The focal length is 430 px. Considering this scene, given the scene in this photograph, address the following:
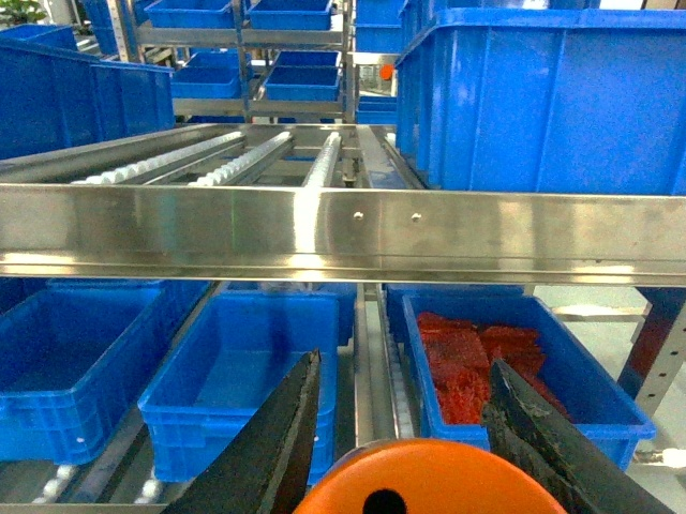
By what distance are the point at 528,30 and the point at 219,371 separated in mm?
937

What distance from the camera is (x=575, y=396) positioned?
88.6cm

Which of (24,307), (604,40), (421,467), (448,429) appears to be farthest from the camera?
(24,307)

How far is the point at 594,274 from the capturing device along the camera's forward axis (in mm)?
450

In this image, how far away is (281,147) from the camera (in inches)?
42.16

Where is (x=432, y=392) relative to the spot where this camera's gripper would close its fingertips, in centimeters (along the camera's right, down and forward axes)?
(13.1, 19.2, 63.7)

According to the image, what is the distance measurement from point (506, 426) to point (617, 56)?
41.1cm

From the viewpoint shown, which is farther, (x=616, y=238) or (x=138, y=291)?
(x=138, y=291)

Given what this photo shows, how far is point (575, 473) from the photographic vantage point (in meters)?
0.064

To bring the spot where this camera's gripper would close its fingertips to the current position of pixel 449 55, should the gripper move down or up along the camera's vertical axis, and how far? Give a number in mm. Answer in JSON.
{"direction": "up", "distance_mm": 216}

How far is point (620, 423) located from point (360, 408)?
18.87 inches

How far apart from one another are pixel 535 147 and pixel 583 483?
0.401 metres

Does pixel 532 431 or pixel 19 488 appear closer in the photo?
pixel 532 431

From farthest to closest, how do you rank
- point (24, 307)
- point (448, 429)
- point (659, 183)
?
point (24, 307) > point (448, 429) > point (659, 183)

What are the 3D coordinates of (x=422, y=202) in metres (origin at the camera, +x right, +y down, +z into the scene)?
(0.070, -0.062, 0.415)

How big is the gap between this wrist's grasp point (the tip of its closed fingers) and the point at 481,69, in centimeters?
36.1

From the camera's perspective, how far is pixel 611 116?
394mm

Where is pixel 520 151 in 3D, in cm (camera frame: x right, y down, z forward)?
(16.3, -11.2, 41.1)

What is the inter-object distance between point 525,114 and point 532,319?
2.593 feet

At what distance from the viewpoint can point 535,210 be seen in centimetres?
41.4

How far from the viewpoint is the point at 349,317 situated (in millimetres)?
1127

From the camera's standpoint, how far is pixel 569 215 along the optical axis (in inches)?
16.40

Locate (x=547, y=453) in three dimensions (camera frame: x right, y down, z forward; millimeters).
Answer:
(32, 30, 69)

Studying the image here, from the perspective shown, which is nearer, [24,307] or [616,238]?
[616,238]

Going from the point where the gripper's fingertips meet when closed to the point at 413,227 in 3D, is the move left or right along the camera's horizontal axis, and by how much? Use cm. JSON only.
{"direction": "right", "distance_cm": 5.3}

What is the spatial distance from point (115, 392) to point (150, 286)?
1.071ft

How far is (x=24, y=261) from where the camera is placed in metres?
0.455
